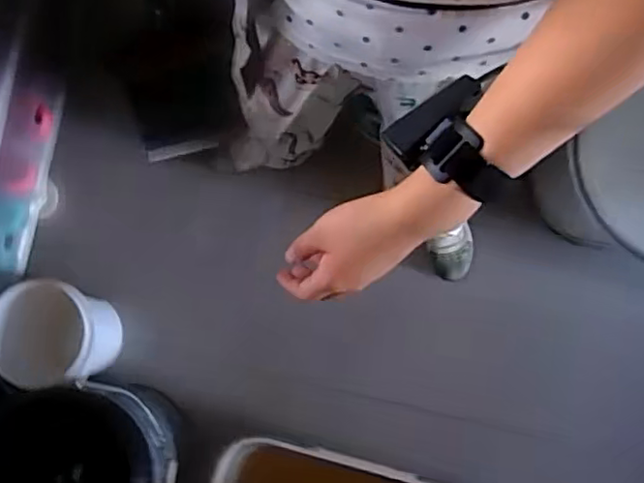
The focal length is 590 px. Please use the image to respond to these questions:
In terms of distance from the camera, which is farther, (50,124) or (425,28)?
(50,124)

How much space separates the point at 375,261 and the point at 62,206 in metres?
1.043

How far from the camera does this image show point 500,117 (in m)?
0.367

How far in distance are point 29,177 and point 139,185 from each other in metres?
0.248

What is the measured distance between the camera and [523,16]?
407mm

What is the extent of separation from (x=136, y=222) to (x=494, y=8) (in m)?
1.123

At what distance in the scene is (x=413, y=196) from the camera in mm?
389

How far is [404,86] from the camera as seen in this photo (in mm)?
471

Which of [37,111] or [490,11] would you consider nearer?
[490,11]

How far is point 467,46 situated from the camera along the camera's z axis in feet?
1.364

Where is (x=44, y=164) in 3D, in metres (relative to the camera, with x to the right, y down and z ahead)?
(-0.594, -0.163, 1.230)

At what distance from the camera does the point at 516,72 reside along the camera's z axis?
36.4 cm

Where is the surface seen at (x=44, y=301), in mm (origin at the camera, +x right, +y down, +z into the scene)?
(-613, 133, 1246)

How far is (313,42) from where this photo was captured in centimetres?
44.1

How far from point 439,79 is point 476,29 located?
0.054 metres

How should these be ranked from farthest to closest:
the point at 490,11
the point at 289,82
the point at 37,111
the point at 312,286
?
1. the point at 37,111
2. the point at 289,82
3. the point at 312,286
4. the point at 490,11

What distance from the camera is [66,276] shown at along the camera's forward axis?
1256mm

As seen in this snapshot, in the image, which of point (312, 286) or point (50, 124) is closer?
point (312, 286)

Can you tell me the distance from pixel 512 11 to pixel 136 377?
1131mm

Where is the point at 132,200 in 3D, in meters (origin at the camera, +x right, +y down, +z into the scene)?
(-0.451, -0.093, 1.369)

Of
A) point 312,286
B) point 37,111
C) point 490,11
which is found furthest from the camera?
point 37,111

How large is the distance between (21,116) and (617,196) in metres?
1.083

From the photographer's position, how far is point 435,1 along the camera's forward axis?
0.382 m
